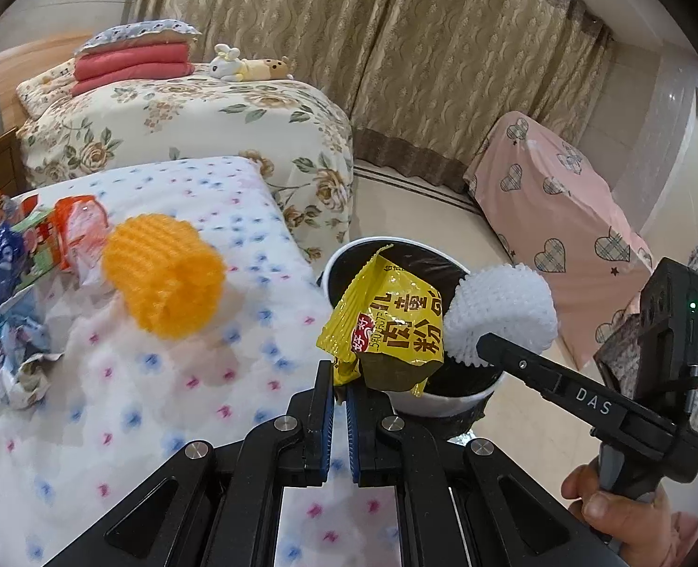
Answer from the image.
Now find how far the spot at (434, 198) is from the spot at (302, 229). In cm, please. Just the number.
128.1
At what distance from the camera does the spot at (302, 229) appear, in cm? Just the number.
86.9
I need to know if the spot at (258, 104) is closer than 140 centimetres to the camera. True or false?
True
